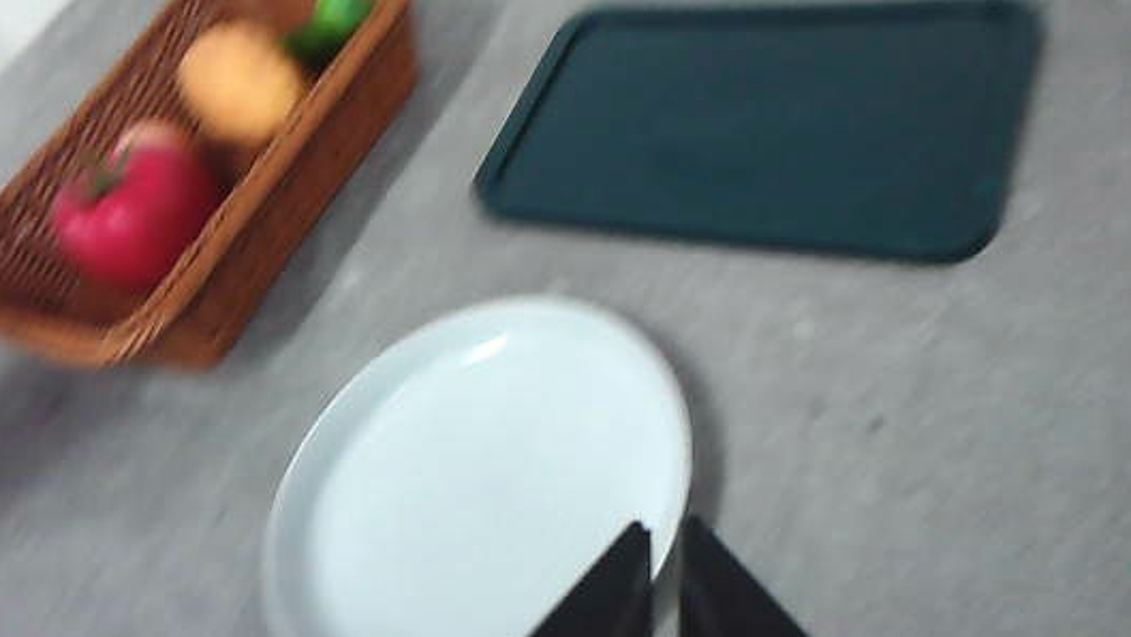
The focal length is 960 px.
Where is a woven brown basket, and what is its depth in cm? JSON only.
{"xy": [281, 172], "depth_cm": 48.6}
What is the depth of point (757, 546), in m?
0.35
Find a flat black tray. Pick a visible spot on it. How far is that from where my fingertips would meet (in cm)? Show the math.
Where the fingertips would meet: at (668, 551), depth ≈ 12.3 cm
Flat black tray: at (772, 127), depth ≈ 46.7 cm
Forward = object depth − fingertip depth = 46.7 − 12.3 = 34.4 cm
Right of the fingertips ≈ 5.3 cm
Down from the fingertips ≈ -12.3 cm
Total distance = √(forward² + right² + down²) = √(34.4² + 5.3² + (-12.3)²) = 36.9 cm
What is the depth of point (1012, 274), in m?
0.38
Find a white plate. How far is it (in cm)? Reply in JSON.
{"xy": [473, 496], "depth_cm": 40.2}
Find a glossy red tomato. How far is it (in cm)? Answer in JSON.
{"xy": [131, 208], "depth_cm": 49.3}
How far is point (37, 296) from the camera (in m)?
0.56
